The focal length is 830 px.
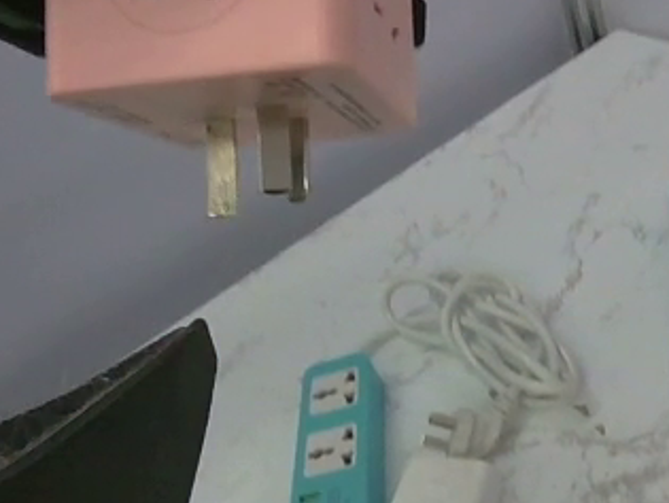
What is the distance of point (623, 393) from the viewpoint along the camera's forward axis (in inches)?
19.82

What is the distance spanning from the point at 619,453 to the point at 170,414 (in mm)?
399

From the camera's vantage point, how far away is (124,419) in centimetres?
11.7

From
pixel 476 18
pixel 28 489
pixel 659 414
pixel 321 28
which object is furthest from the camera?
pixel 476 18

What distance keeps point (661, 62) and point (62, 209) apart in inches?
22.46

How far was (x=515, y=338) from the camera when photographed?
1.826ft

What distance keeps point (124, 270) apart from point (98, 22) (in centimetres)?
63.9

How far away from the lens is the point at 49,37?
157 millimetres

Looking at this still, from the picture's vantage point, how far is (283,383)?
2.085ft

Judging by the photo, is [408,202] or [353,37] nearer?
[353,37]

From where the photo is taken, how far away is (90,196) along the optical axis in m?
0.733

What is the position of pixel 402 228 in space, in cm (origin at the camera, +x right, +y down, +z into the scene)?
(6.1, -2.1, 73.3)

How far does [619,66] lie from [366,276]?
1.151 feet

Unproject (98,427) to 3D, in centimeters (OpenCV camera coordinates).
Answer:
(-2.9, 2.2, 10.9)

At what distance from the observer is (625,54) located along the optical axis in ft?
2.693

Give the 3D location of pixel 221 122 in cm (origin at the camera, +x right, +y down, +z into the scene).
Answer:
(-2.2, -2.6, 16.8)

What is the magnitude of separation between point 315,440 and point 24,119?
13.90 inches

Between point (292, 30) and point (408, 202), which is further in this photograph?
point (408, 202)

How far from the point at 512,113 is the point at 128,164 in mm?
364

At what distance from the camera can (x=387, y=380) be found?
0.594 m

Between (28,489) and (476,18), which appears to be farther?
(476,18)

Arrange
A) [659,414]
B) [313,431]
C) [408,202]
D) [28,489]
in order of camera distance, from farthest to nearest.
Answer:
[408,202] → [313,431] → [659,414] → [28,489]

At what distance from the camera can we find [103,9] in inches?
6.04
